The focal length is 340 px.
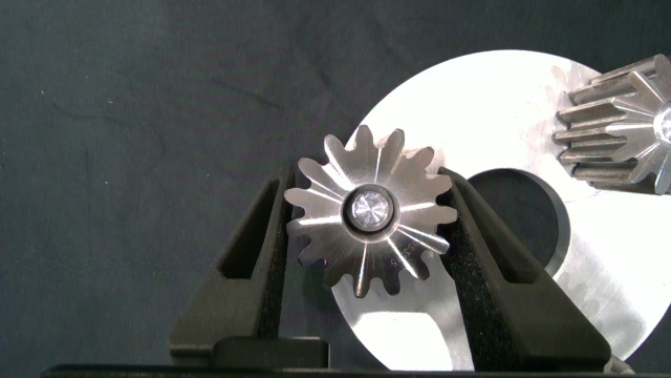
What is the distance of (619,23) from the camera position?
128mm

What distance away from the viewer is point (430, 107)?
0.417 ft

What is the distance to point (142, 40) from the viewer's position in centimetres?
13.6

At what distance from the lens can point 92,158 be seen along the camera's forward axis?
0.460 feet

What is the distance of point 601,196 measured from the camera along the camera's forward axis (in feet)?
0.429

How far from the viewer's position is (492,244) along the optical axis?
9.0 centimetres

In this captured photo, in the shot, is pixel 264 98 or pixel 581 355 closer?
pixel 581 355

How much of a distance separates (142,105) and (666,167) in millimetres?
184

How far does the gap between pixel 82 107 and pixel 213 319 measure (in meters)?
0.122

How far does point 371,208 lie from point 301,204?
0.021 m

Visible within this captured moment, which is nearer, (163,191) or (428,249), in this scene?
(428,249)

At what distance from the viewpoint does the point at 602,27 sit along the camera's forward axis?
0.128 meters

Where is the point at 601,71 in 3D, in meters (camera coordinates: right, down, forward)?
(0.102, -0.045, 0.130)

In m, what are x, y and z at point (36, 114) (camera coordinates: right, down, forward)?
(-0.124, -0.031, 0.140)

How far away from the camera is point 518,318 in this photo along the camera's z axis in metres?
0.069

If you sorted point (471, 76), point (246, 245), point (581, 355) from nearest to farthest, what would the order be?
point (581, 355)
point (246, 245)
point (471, 76)

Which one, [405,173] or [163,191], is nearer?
[405,173]

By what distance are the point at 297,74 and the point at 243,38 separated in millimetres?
26

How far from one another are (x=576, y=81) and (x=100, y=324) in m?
0.218

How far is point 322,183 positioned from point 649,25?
0.139 meters

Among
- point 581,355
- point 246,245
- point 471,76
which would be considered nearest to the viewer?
point 581,355

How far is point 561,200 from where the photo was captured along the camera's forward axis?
0.430 ft

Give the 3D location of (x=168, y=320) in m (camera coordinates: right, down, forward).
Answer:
(-0.072, 0.057, 0.145)
